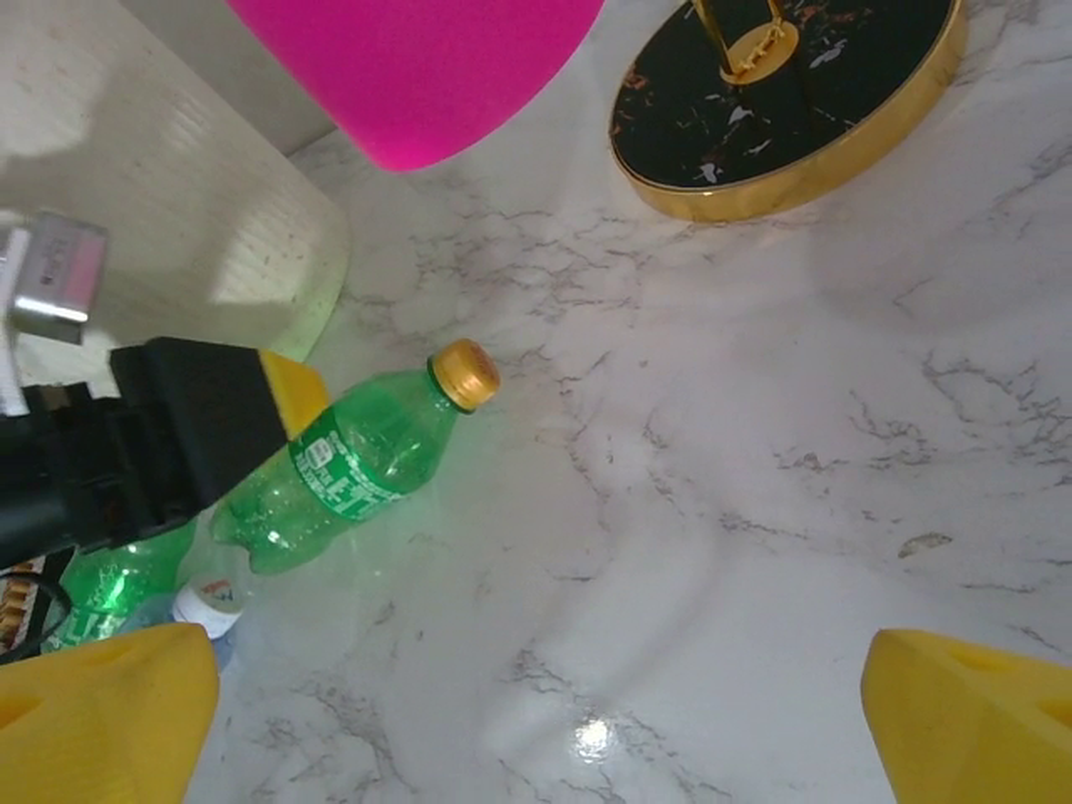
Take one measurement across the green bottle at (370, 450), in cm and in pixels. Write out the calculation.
Physical size ≈ 15.2 cm
Edge pixels: (249, 553), (485, 353)
Size in the image = √((485 − 249)² + (553 − 353)²) = 309 px
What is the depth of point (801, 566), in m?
0.209
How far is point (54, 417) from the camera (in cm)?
21.8
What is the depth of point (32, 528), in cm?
22.2
